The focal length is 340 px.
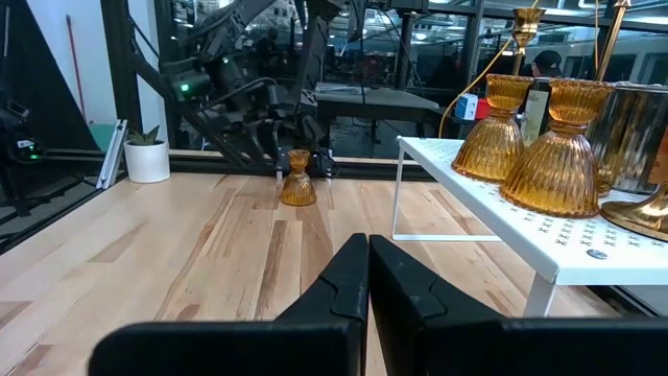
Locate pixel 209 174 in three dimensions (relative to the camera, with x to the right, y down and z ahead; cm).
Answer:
(-28.6, -2.8, 72.9)

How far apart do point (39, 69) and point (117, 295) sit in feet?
9.300

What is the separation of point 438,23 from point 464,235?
2972 millimetres

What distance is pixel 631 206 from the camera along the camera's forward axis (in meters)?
0.232

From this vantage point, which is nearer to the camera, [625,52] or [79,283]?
[79,283]

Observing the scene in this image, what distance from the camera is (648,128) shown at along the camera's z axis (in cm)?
28.5

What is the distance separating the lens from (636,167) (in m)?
0.293

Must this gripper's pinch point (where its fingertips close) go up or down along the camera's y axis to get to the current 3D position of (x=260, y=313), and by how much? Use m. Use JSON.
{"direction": "down", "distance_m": 0.108}

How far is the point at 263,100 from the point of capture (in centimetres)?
59.7

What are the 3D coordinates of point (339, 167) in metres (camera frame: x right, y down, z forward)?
(-0.006, -0.047, 0.789)

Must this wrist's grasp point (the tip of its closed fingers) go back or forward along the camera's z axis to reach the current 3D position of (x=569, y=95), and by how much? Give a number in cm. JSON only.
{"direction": "forward", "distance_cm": 11.9}

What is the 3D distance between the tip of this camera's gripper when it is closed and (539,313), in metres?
0.140

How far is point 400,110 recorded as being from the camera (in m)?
1.138

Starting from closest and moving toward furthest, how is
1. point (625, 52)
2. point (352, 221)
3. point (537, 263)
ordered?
point (537, 263)
point (352, 221)
point (625, 52)

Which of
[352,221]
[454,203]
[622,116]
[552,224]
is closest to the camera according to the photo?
[552,224]

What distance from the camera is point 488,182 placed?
29.6 cm

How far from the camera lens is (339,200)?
2.126ft

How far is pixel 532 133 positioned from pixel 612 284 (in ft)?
0.852

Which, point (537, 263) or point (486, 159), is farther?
point (486, 159)

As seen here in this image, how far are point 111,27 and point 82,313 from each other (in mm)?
542

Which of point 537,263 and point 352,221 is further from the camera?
point 352,221

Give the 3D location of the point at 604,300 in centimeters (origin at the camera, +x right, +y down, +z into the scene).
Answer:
(31.6, 13.5, 40.6)

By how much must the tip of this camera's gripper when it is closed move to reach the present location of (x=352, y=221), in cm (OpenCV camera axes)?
(0.6, 3.7, 45.1)

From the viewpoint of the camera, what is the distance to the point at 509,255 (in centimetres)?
48.4

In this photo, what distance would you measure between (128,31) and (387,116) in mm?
757

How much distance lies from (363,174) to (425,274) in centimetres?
70.5

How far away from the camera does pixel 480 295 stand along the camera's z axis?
0.393 m
